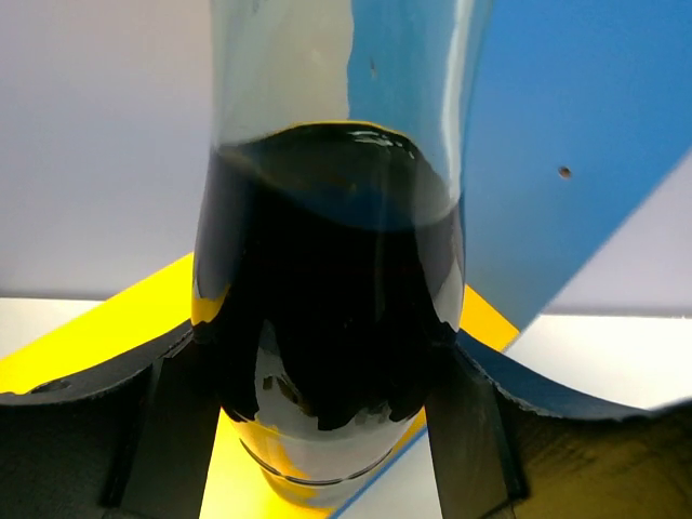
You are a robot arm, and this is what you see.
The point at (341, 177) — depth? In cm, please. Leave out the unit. 7.7
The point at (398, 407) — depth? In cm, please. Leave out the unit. 10.2
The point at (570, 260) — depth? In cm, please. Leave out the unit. 23.7
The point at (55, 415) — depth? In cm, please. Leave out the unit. 5.6
